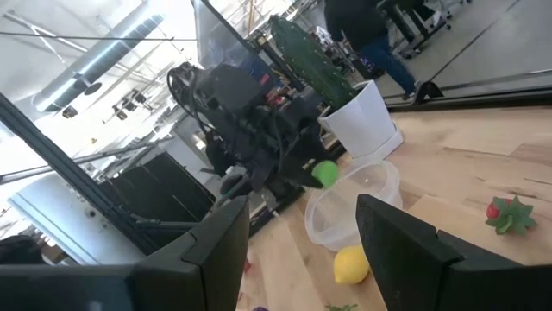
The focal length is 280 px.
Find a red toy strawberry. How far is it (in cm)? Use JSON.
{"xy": [509, 212], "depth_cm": 26.0}
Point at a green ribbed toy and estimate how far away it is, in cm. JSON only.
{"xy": [305, 57], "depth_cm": 55.6}
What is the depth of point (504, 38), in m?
2.798
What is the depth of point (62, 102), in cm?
362.1
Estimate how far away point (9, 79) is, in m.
3.261
